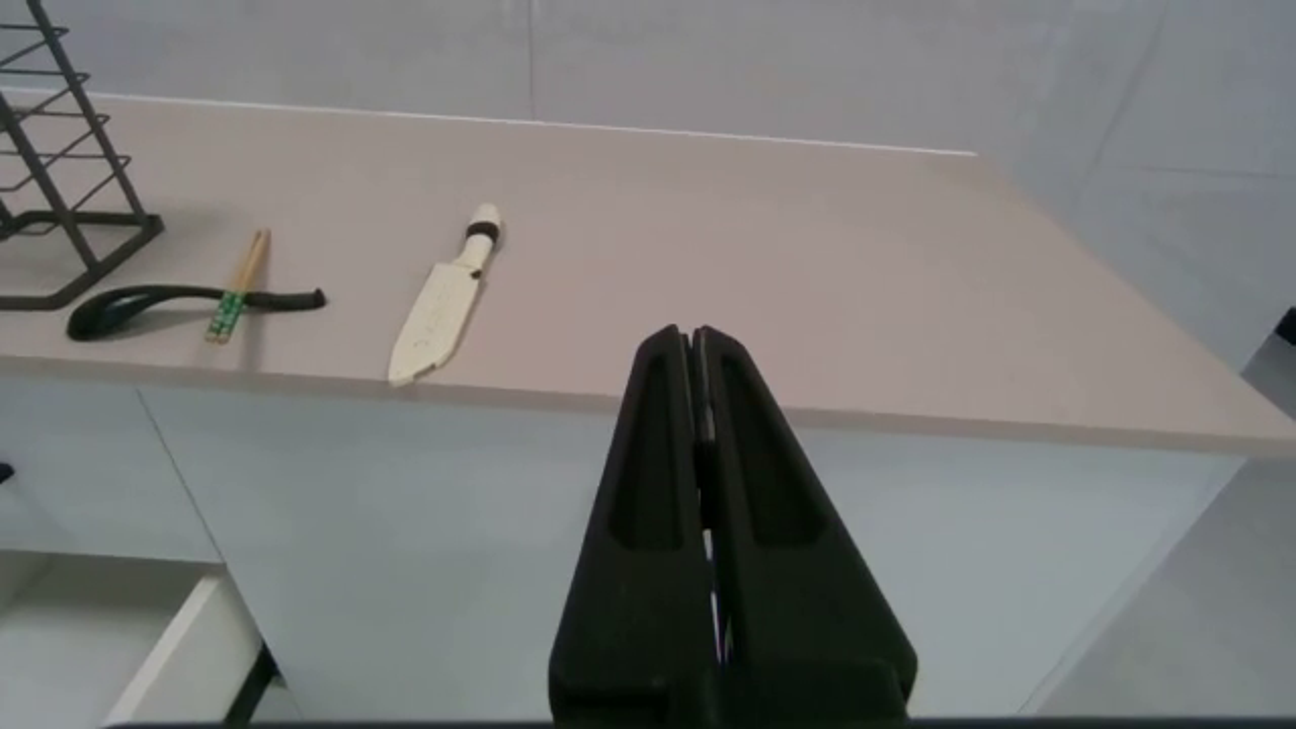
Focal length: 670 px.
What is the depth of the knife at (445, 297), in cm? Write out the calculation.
Real size ≈ 4.2 cm
Opposite edges: (424, 286), (473, 311)
Size in the image = √((473 − 424)² + (311 − 286)²) = 55 px
Depth = focal length × real size / size in the image = 670 × 4.2 / 55 = 51.2 cm
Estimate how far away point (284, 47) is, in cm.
89.2
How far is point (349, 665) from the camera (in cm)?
74.6
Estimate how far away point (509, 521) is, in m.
0.584
